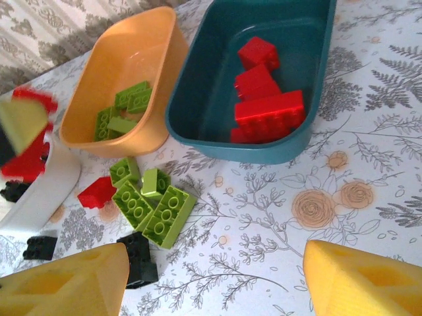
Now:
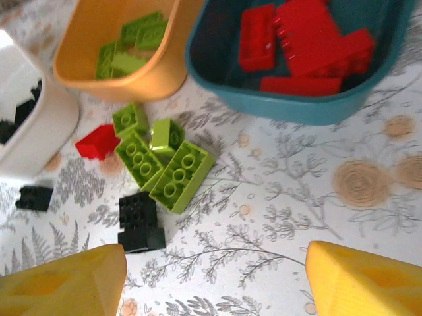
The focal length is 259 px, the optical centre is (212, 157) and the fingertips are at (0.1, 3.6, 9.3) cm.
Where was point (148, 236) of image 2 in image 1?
[142, 271]
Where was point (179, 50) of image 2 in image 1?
[162, 112]
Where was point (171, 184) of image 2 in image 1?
[160, 223]
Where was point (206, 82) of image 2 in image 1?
[182, 138]
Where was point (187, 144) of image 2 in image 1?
[172, 188]
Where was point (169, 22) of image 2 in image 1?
[153, 90]
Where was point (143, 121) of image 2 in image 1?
[135, 171]
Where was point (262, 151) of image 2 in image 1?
[234, 188]
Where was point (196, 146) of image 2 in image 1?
[180, 189]
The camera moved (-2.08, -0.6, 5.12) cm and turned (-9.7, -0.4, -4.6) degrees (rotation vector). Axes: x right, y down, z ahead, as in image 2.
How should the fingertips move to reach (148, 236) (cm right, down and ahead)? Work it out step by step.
Match in image 1: (142, 271)
Lens distortion: small
Without the rotation = (142, 271) rotated by (9.7, 0.4, 4.6) degrees = (141, 216)
Shift in y = 216 − 236 = -20 px
Pixels from centre = 216 − 157 = 59 px
Depth = (focal length × move down − pixels from centre × move ahead) / shift = (259 × (-0.6) − 59 × 5.12) / (-20) = (-155.4 − 302.08) / (-20) = -457.48 / (-20) = 22.9 cm
Right of the camera = (x − centre x) × depth / focal length = (148 − 212) × 22.9 / 259 = -5.7 cm
Down from the camera = (y − centre y) × depth / focal length = (236 − 157) × 22.9 / 259 = 7.0 cm
From the fingertips = (right, down, depth) − fingertips = (-5.7, 7.0, 22.9) − (0.1, 3.6, 9.3) = (-5.8, 3.4, 13.6) cm
Between the fingers? no
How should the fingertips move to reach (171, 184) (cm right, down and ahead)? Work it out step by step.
Match in image 1: (160, 223)
Lens distortion: small
Without the rotation = (160, 223) rotated by (9.7, 0.4, 4.6) degrees = (160, 174)
Shift in x = 160 − 171 = -11 px
Pixels from centre = 160 − 212 = -52 px
Depth = (focal length × move right − pixels from centre × move ahead) / shift = (259 × (-2.08) − (-52) × 5.12) / (-11) = (-538.72 − (-266.24)) / (-11) = -272.48 / (-11) = 24.8 cm
Right of the camera = (x − centre x) × depth / focal length = (171 − 212) × 24.8 / 259 = -3.9 cm
Down from the camera = (y − centre y) × depth / focal length = (184 − 157) × 24.8 / 259 = 2.6 cm
From the fingertips = (right, down, depth) − fingertips = (-3.9, 2.6, 24.8) − (0.1, 3.6, 9.3) = (-4.0, -1.0, 15.5) cm
Between the fingers? no
